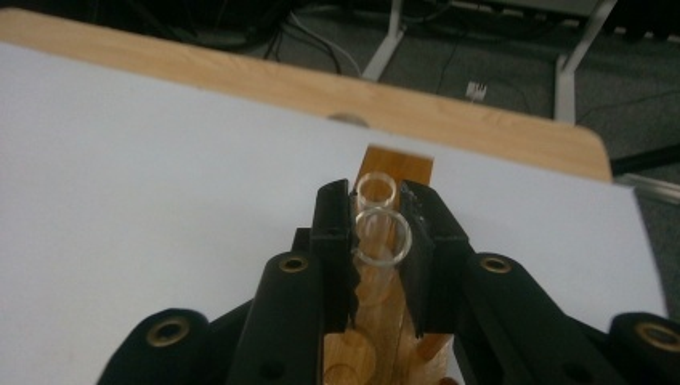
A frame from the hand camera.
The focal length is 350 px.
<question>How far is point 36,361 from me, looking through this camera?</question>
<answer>0.196 m</answer>
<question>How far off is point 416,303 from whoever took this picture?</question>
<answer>0.083 m</answer>
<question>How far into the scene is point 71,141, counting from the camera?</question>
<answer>0.305 m</answer>
